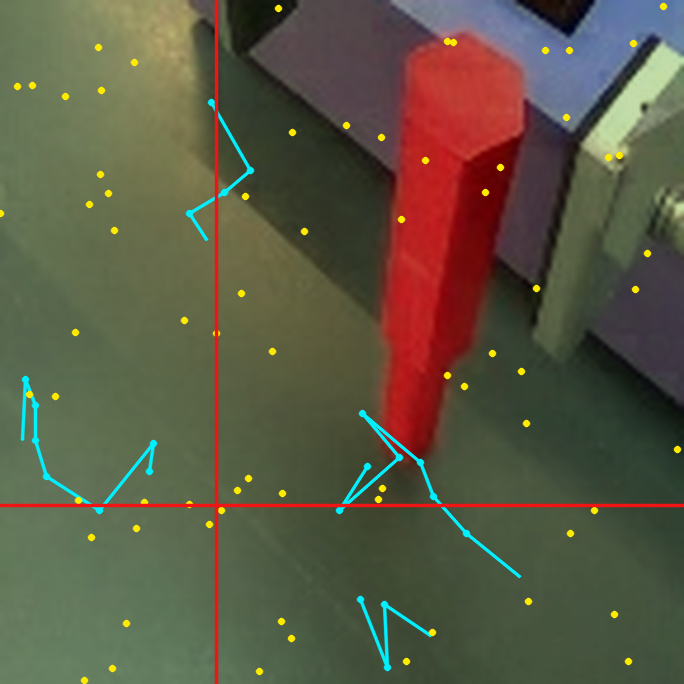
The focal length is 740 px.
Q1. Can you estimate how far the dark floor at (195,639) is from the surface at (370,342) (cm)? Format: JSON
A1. {"answer_cm": 7.8}

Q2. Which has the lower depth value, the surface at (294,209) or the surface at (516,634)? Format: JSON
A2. {"answer": "surface at (516,634)"}

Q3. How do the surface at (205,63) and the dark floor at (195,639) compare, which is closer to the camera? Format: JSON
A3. {"answer": "dark floor at (195,639)"}

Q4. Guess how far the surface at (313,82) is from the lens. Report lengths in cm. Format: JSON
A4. {"answer_cm": 24.0}

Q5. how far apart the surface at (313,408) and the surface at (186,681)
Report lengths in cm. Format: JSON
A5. {"answer_cm": 6.3}

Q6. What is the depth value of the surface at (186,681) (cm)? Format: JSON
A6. {"answer_cm": 18.1}

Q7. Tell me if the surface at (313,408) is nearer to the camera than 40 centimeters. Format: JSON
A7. {"answer": true}

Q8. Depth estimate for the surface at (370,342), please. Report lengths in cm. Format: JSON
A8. {"answer_cm": 21.8}

